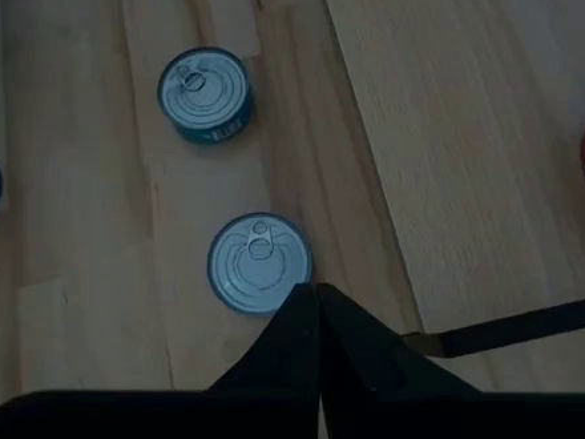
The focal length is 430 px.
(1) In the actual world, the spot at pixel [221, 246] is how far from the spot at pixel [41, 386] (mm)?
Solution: The Euclidean distance from the spot at pixel [221, 246] to the spot at pixel [41, 386] measures 200mm.
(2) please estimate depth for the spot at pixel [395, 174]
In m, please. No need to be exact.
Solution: Relative to the camera, the spot at pixel [395, 174] sits at a depth of 0.24m.
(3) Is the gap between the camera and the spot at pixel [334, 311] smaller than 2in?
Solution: No
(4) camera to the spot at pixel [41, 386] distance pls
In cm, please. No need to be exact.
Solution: From the viewpoint of this photo, the spot at pixel [41, 386] is 36cm away.
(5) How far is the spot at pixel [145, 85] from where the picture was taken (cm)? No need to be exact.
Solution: The distance from the camera to the spot at pixel [145, 85] is 43cm.
